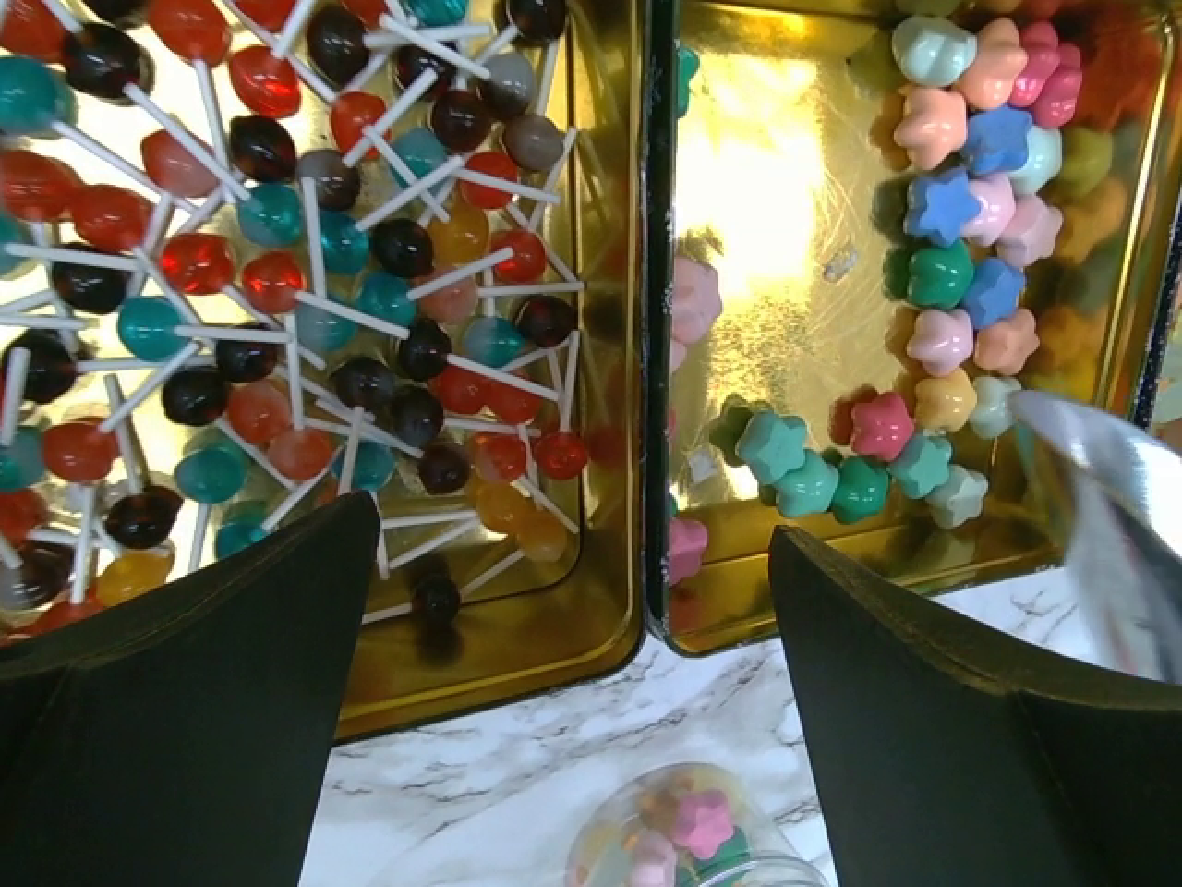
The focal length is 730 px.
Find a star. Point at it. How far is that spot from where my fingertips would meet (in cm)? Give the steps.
Where the fingertips would meet: pixel (564, 543), depth ≈ 14.9 cm
Star: pixel (957, 499), depth ≈ 26.2 cm
Ahead = object depth − fingertip depth = 26.2 − 14.9 = 11.3 cm
Right of the fingertips ≈ 13.8 cm
Down from the fingertips ≈ -0.1 cm
Straight-line distance = √(ahead² + right² + down²) = √(11.3² + 13.8² + (-0.1)²) = 17.8 cm
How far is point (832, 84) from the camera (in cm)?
21.7
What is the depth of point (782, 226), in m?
0.225
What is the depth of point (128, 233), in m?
0.156
